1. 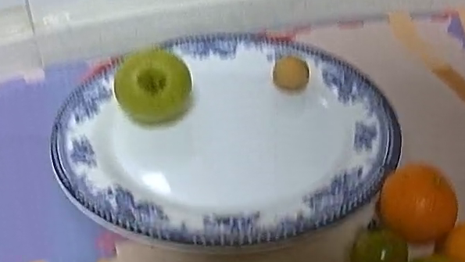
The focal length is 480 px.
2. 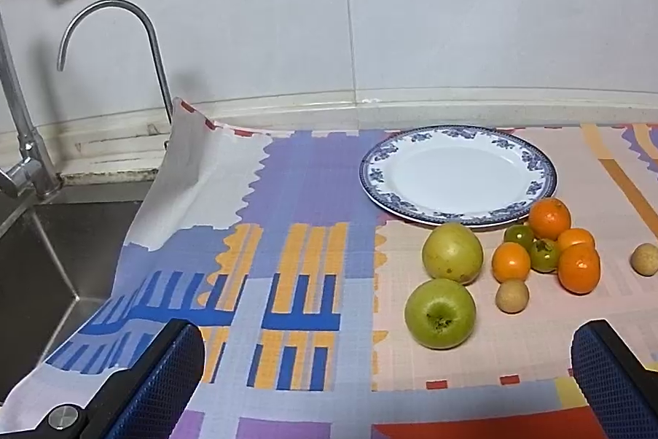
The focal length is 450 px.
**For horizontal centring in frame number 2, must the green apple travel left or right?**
Left.

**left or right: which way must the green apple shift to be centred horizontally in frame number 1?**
Right.

